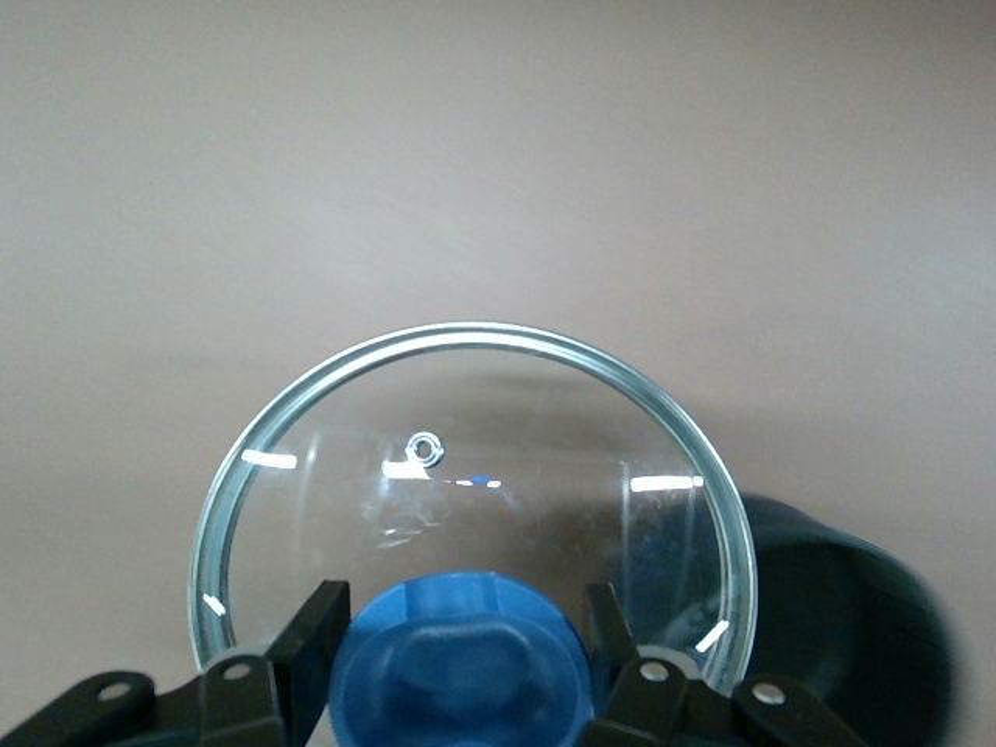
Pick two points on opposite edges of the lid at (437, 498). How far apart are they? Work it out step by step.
True size: about 16.4 cm
Edges: (211, 487), (743, 514)
Size in pixels = sqrt((743 - 211)^2 + (514 - 487)^2) = 533 px
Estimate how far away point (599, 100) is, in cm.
34.4
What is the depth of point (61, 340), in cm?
35.3
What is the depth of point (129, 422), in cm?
35.8
